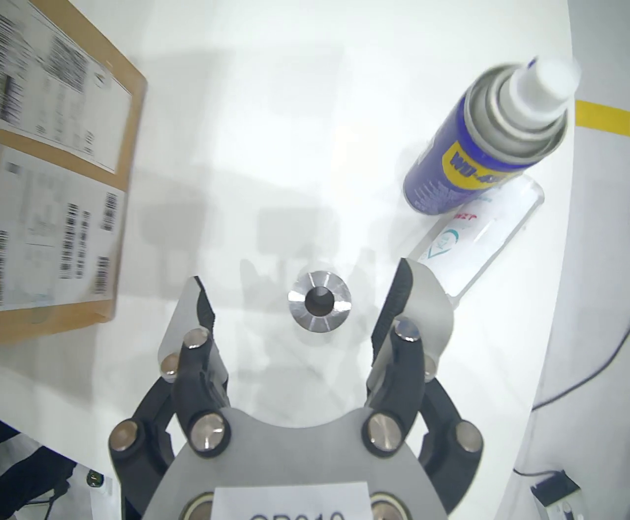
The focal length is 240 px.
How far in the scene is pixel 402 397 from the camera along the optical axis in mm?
64

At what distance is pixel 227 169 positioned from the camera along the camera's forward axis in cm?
21.3

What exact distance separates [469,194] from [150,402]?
0.171 m

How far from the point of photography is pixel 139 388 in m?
0.220

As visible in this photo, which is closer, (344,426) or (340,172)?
(344,426)

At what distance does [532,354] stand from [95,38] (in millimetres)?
408

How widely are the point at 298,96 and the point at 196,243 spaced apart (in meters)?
0.160

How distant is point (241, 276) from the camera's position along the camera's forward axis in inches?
8.28

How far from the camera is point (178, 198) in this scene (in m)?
0.219

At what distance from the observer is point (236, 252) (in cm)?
21.1

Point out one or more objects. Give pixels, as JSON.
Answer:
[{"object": "metal bush", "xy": [320, 301]}]

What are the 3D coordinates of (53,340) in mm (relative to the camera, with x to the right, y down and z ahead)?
(-267, 84, 235)

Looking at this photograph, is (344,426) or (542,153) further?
(542,153)

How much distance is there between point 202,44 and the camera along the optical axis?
21.7 centimetres

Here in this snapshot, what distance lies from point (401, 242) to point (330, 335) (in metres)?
0.096

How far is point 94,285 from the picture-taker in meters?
0.205

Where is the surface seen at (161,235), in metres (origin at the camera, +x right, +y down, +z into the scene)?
(-0.138, -0.021, 0.221)

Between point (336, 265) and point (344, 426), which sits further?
point (336, 265)
